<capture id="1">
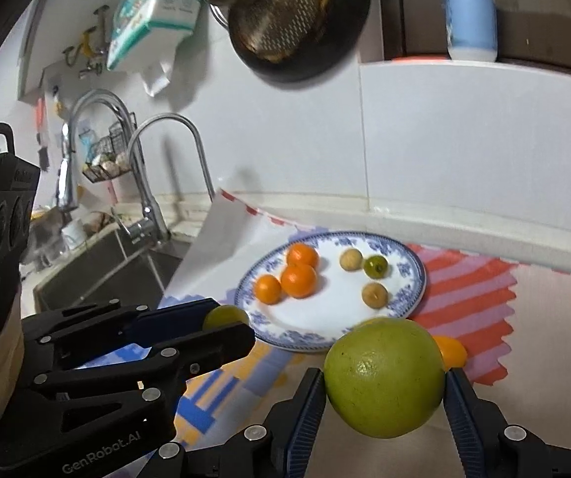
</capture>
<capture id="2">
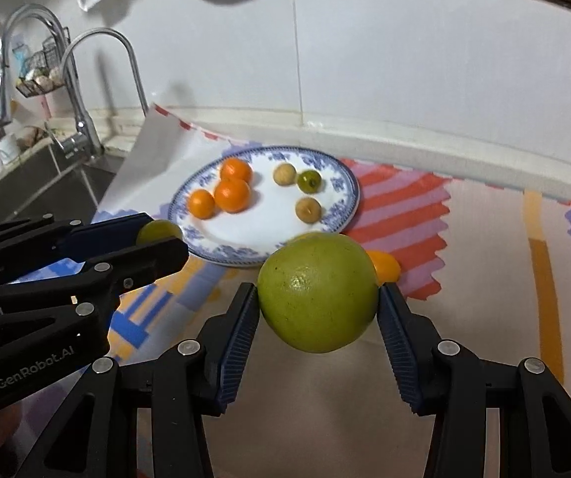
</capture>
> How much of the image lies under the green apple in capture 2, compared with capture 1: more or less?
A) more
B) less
A
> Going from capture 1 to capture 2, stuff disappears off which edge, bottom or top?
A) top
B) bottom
A
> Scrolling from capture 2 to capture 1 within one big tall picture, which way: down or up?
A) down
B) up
B
